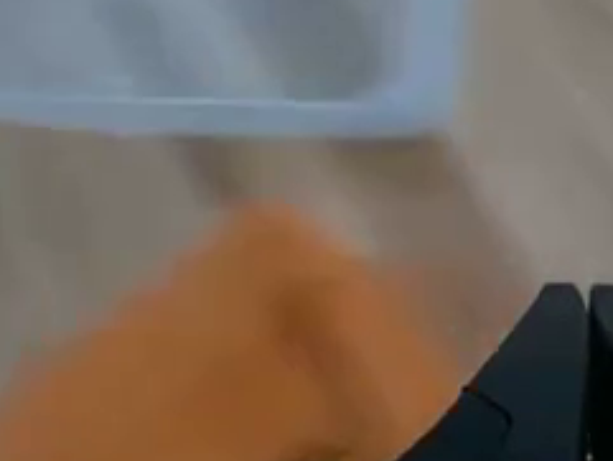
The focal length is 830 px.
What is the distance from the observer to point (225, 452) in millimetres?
311

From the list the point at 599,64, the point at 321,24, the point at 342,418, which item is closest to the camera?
the point at 599,64

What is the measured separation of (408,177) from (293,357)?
2.97 inches

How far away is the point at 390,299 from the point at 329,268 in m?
0.026

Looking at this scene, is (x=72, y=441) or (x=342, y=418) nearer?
(x=342, y=418)

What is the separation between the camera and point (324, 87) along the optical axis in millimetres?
314

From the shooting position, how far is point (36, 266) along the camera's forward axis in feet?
1.174

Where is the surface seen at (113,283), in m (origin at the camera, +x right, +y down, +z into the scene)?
(-0.070, 0.020, 0.342)

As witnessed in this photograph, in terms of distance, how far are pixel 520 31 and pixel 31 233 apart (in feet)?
0.684

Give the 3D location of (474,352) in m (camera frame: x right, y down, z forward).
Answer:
(0.056, 0.041, 0.277)

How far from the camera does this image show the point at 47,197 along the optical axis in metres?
0.361

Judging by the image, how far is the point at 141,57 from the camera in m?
0.351

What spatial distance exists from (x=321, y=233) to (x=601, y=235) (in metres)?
0.101

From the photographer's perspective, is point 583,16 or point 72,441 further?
point 72,441

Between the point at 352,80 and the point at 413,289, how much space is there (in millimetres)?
81

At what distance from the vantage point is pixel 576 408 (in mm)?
68

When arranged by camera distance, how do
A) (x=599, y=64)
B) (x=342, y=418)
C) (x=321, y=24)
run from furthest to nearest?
(x=321, y=24)
(x=342, y=418)
(x=599, y=64)

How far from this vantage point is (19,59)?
356 mm

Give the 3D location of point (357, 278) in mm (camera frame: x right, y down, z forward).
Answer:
(19, 17, 299)

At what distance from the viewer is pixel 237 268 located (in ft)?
1.047

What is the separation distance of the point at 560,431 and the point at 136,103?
30.2 centimetres

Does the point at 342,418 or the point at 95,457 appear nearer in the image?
the point at 342,418

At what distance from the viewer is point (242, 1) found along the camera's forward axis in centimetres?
33.5
